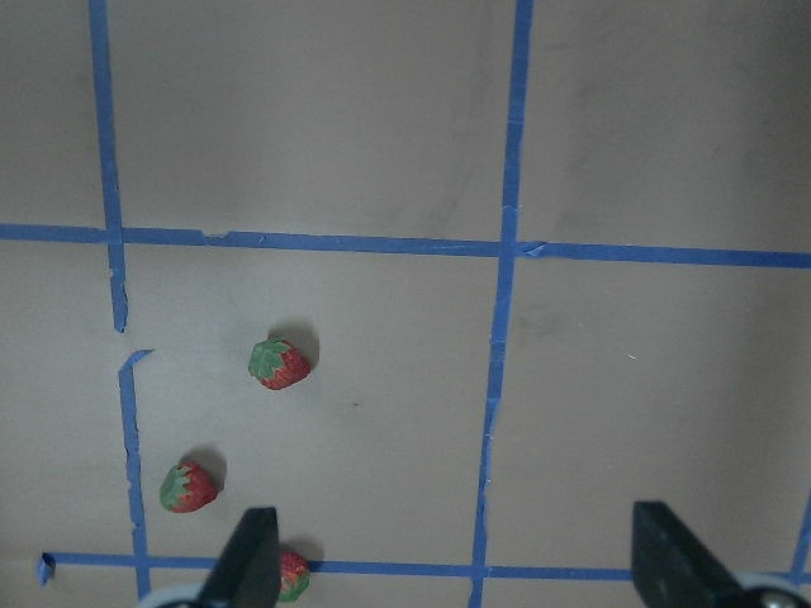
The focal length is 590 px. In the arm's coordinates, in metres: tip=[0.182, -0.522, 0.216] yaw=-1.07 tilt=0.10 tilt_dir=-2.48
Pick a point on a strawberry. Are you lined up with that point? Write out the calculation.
Strawberry: at (276, 364)
Where the gripper would land: (423, 325)
Error right in the picture ≈ -0.090 m
Error up in the picture ≈ -0.015 m
Picture right, in the arm's axes = (cos(yaw), sin(yaw)) = (cos(-1.07), sin(-1.07)) = (0.480, -0.877)
Picture up, in the arm's axes = (-sin(yaw), cos(yaw)) = (0.877, 0.480)
Move = error right × picture right + error up × picture up = -0.090 × (0.480, -0.877) + (-0.015) × (0.877, 0.480) = (-0.056, 0.072) m
New position = tip + move = (0.182, -0.522) + (-0.056, 0.072) = (0.126, -0.450) m
Distance to move = √((-0.056)² + 0.072²) = 0.091 m
Lined up (within 0.02 m)? 0.091 ≥ 0.02, so no
